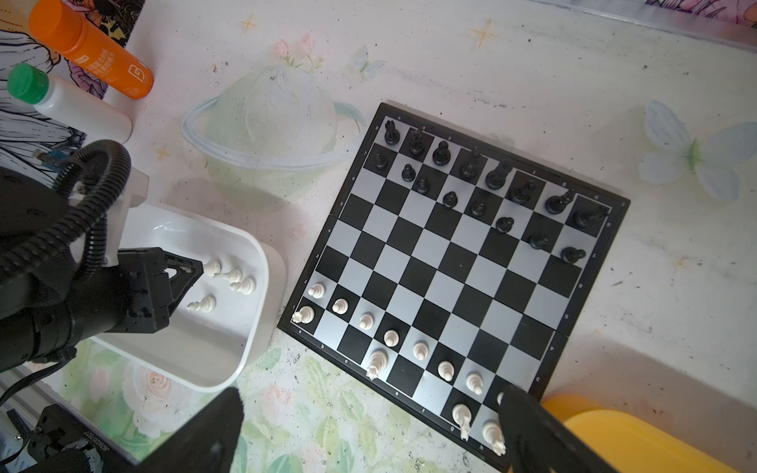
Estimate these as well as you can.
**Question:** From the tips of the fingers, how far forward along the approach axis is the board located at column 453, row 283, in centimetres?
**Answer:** 17.9 centimetres

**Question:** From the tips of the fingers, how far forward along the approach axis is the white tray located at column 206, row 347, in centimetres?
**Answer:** 19.7 centimetres

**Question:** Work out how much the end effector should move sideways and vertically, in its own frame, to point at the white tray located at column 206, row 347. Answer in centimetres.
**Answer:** left 21.2 centimetres, then down 17.5 centimetres

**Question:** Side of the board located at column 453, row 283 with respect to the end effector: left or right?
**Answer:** right

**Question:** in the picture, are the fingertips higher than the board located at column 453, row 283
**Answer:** no

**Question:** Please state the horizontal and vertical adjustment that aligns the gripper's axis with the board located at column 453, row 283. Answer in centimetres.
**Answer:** right 9.2 centimetres, then down 7.3 centimetres

